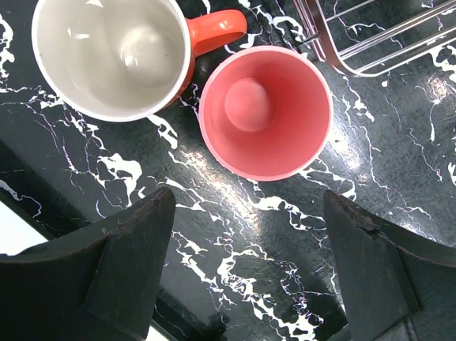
Suppose the lens is sharp at the distance of the handle. Is the smooth round salmon-pink cup blurry from being behind the focus or in front of the focus?
behind the focus

If fog creeps into the image from the bottom edge, which of the smooth round salmon-pink cup or the handle is swallowed first?
the smooth round salmon-pink cup

If a portrait-mode effect kept the foreground crisp and blurred the background, which of the smooth round salmon-pink cup or the handle would end up blurrier?
the smooth round salmon-pink cup

